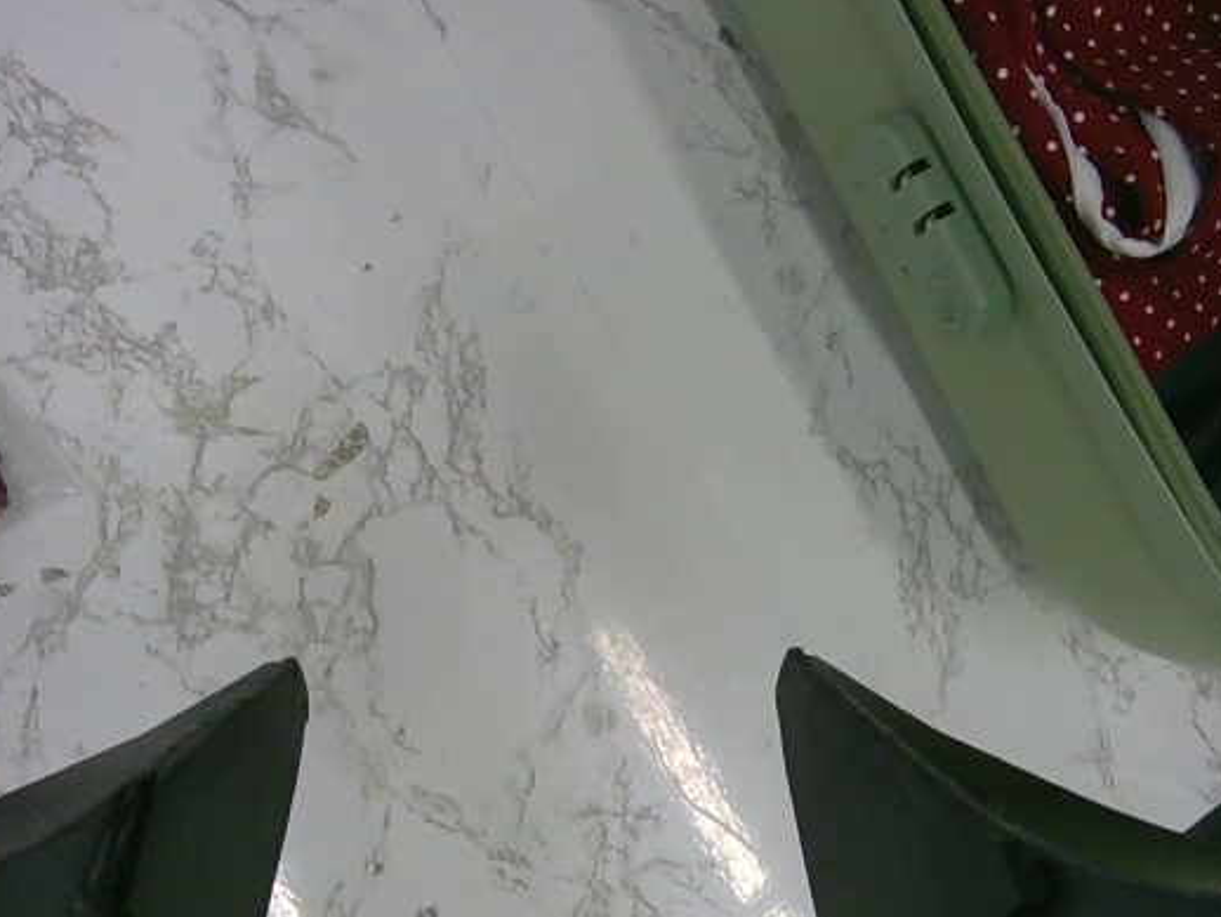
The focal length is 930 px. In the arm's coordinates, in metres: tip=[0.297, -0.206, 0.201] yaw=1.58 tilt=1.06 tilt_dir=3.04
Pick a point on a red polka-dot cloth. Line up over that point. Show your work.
Red polka-dot cloth: at (1186, 57)
Going straight down, the gripper lands at: (454, 699)
Gap right in the picture ≈ 0.243 m
Gap up in the picture ≈ 0.215 m
Picture right, in the arm's axes = (cos(yaw), sin(yaw)) = (cos(1.58), sin(1.58)) = (-0.009, 1.000)
Picture up, in the arm's axes = (-sin(yaw), cos(yaw)) = (-1.000, -0.009)
Move = gap right * picture right + gap up * picture up = 0.243 * (-0.009, 1.000) + 0.215 * (-1.000, -0.009) = (-0.217, 0.241) m
New position = tip + move = (0.297, -0.206) + (-0.217, 0.241) = (0.080, 0.035) m
Length of the move = sqrt((-0.217)^2 + 0.241^2) = 0.324 m
Already lined up (within 0.02 m)? 0.324 >= 0.02, so no
